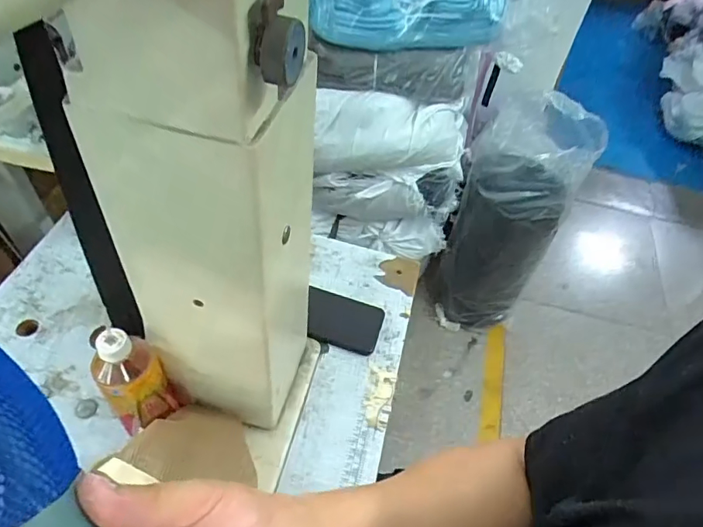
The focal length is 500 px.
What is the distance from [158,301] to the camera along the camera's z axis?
48.2cm

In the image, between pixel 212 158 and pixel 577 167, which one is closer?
pixel 212 158

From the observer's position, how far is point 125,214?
403mm

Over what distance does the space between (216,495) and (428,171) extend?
1077 millimetres

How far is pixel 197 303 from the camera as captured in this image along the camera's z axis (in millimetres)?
468

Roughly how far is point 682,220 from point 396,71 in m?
1.542

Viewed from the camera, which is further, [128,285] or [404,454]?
[404,454]

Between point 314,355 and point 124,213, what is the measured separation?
0.396 m

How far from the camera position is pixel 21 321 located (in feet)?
2.324

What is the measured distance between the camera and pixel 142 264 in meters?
0.448

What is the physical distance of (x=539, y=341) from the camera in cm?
166.9

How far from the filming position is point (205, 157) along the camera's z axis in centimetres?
33.6

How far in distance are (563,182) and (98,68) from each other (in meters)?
1.066

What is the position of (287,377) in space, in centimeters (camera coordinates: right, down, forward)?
(-8.9, 15.9, 69.8)

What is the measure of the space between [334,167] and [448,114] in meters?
0.319

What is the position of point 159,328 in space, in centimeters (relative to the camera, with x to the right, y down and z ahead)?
(-20.2, 6.9, 52.4)

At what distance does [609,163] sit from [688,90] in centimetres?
45.4

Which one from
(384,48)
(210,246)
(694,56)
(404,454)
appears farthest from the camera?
(694,56)

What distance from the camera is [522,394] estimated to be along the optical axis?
1.532 metres

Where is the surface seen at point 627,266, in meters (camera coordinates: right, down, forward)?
(1.064, 0.010, 1.924)

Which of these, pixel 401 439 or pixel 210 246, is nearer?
pixel 210 246

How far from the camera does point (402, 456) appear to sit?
1383 mm

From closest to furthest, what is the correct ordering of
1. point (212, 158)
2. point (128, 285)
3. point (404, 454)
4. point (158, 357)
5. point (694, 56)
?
point (212, 158) → point (128, 285) → point (158, 357) → point (404, 454) → point (694, 56)
